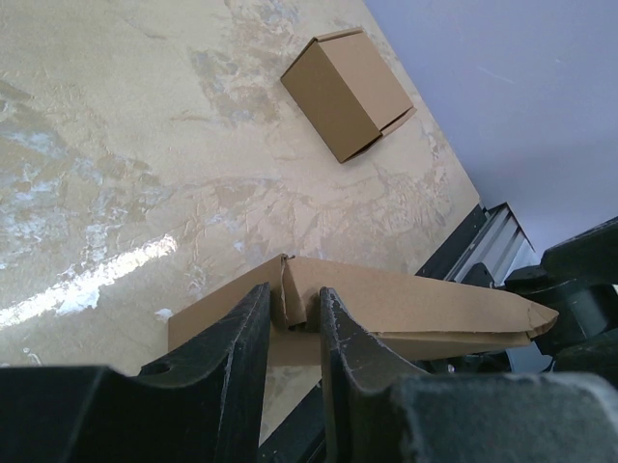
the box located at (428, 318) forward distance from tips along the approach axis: 1.1 cm
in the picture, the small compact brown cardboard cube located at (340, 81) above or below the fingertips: above
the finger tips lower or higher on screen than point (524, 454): higher
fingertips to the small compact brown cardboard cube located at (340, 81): 27.4 cm
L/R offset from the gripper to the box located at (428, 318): right 6.4 cm
